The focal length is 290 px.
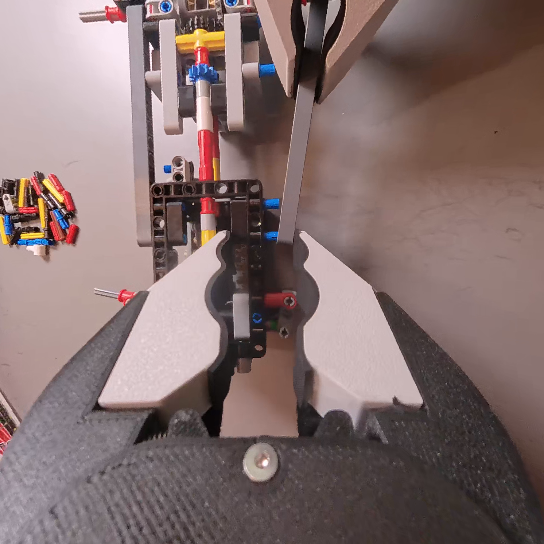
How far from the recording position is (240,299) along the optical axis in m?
0.14

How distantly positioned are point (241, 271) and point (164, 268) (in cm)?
4.0

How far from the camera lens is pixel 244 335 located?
140 mm

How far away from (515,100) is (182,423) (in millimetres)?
206

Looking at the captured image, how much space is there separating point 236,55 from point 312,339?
0.14m

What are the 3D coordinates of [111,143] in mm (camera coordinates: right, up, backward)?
(-118, 94, -206)

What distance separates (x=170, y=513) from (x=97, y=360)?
0.135ft

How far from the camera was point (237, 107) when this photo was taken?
139 millimetres

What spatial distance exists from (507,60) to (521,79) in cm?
1.2

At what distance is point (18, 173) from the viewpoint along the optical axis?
228mm

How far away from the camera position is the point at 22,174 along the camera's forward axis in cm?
22.8

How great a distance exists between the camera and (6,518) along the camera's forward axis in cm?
4.7

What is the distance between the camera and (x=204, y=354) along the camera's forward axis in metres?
0.07

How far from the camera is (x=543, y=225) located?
15.7cm

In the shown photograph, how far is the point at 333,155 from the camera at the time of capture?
17.5cm

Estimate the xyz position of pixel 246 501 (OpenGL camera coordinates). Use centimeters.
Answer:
(-0.4, -3.5, -4.7)

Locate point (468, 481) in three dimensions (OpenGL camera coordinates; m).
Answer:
(0.034, -0.037, -0.054)

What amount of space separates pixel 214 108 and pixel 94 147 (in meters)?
0.12
